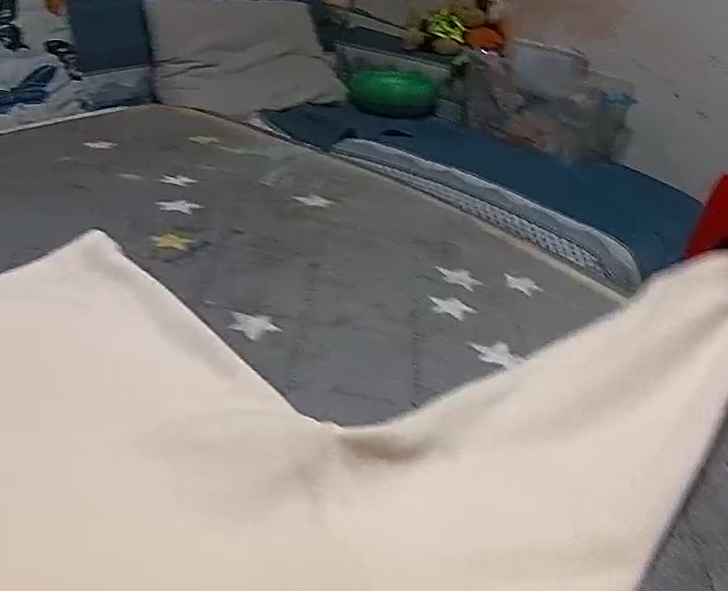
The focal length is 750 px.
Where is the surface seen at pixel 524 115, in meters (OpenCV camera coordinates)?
(0.443, -0.517, 2.005)

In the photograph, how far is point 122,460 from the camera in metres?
0.222

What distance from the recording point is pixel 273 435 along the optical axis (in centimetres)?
23.4

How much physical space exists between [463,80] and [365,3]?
714 mm

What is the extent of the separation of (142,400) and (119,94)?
6.534 ft

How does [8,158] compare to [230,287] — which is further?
[8,158]

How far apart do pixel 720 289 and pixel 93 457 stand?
0.844ft

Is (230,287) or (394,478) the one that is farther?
(230,287)

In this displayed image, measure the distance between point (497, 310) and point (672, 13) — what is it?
6.213ft

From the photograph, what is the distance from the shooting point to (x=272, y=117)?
2038 mm

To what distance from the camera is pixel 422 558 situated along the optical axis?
0.659 ft

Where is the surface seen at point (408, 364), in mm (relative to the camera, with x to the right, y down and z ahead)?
(19, 29, 313)

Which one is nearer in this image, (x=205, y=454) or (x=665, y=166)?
(x=205, y=454)

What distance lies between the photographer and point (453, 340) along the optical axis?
1.108 feet

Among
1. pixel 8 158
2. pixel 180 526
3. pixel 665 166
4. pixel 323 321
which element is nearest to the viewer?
pixel 180 526

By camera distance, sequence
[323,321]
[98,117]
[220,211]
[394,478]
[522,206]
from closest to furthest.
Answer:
1. [394,478]
2. [323,321]
3. [220,211]
4. [98,117]
5. [522,206]

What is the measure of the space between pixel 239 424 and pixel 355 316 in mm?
117

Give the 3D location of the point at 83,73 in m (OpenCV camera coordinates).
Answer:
(-0.768, -0.666, 1.944)

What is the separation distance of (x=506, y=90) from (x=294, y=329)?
1848 mm

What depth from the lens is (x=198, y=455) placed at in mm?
226

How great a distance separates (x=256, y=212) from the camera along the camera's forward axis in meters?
0.457

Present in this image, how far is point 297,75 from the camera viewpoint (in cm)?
223.2

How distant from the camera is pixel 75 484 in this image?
0.689ft
